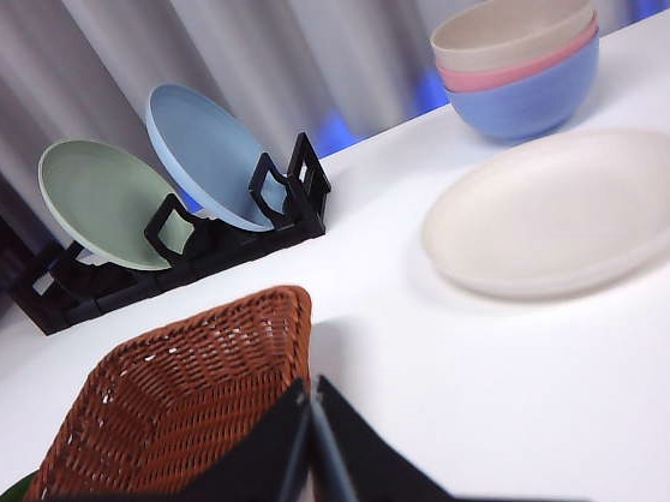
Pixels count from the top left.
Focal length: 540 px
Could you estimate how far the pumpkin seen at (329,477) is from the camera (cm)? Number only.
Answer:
not in the image
